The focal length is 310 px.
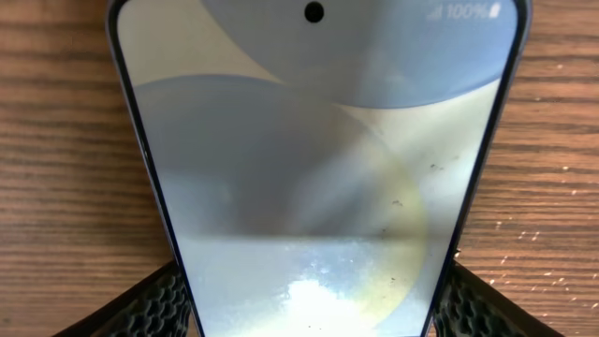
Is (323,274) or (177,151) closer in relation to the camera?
(177,151)

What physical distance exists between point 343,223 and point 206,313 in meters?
0.055

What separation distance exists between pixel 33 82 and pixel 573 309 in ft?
0.573

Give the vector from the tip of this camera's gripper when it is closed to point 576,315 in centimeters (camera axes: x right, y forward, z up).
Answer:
(10.0, 1.3, -1.9)

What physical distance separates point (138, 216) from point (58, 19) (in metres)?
0.051

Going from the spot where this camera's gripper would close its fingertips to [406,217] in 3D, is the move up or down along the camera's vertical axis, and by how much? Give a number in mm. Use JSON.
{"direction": "up", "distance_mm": 22}

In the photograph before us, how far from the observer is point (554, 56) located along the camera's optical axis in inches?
2.49

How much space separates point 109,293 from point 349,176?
9.3 cm

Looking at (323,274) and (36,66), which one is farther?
(323,274)

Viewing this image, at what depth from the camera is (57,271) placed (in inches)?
3.84

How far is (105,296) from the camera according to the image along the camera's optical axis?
0.104 meters

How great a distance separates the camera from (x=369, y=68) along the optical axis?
0.185 feet

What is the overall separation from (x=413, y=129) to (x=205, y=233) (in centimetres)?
5.5

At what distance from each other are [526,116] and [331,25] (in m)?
0.052

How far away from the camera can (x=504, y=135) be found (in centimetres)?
7.3

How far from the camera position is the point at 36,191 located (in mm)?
82

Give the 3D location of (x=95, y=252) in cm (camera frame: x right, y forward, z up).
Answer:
(-6.3, 9.3, -2.6)

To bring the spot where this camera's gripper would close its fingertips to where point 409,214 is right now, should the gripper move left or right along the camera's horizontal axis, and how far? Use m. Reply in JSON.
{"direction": "right", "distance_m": 0.028}

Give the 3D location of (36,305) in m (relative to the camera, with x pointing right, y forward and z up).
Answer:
(-0.094, 0.107, -0.048)

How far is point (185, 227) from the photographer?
76 millimetres

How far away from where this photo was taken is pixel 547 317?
0.358 feet

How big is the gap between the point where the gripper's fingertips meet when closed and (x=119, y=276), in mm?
58

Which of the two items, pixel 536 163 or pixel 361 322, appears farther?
pixel 361 322

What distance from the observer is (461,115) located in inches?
2.40

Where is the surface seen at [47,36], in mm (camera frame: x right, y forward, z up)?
(-52, 62, 27)
